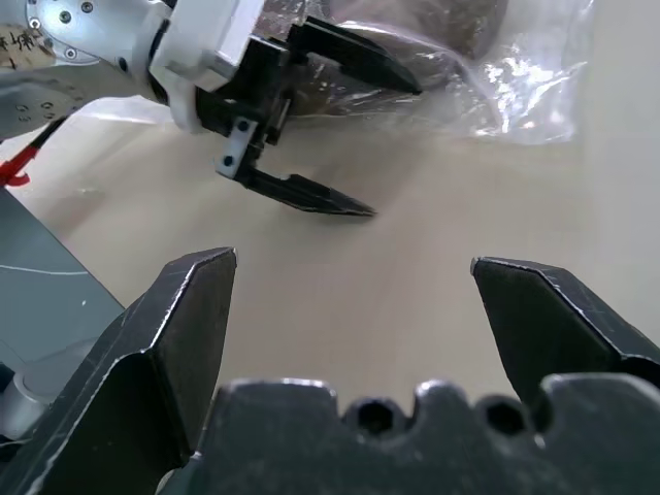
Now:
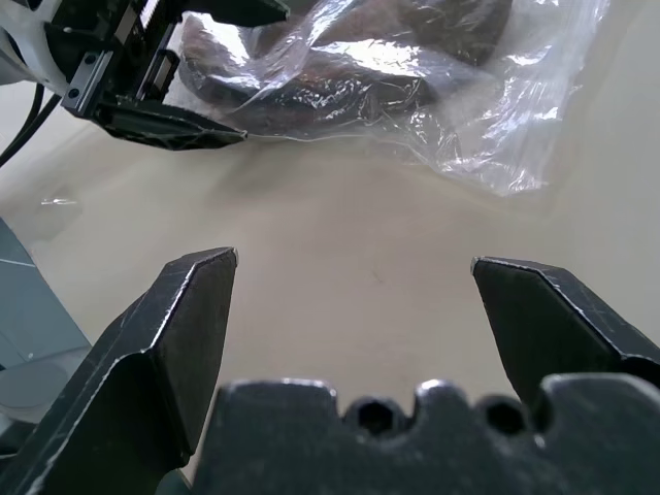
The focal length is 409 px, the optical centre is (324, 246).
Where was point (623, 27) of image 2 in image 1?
out of view
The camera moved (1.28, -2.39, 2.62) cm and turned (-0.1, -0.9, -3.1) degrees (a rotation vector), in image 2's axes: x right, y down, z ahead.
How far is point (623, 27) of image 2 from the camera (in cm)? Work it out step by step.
Same point in image 1: out of view, so can't triangulate
Estimated depth ~ 18.5 cm
